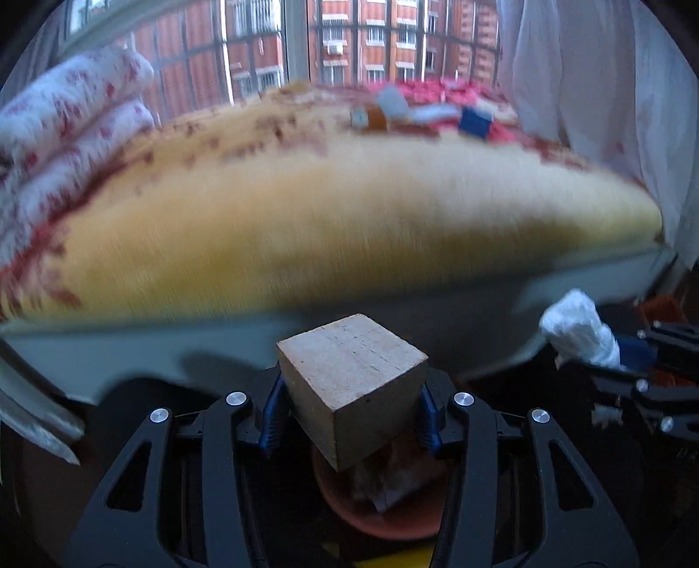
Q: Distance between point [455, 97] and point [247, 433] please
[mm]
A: 824 mm.
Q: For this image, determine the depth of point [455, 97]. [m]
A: 0.575 m.
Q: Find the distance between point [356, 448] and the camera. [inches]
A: 2.9 in.
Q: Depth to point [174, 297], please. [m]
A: 0.153 m.
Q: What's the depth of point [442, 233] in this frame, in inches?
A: 6.7 in.
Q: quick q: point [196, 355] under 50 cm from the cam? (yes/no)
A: Yes.
